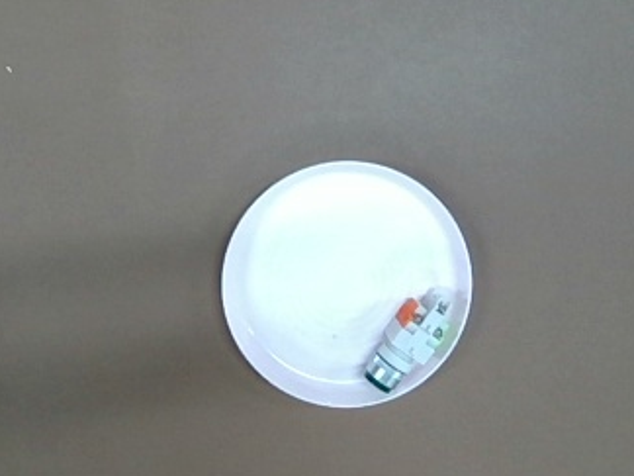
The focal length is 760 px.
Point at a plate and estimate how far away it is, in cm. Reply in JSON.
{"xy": [345, 238], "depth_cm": 57.0}
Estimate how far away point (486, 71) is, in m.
0.556
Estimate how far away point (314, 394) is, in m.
0.574
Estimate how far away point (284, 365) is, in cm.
57.9
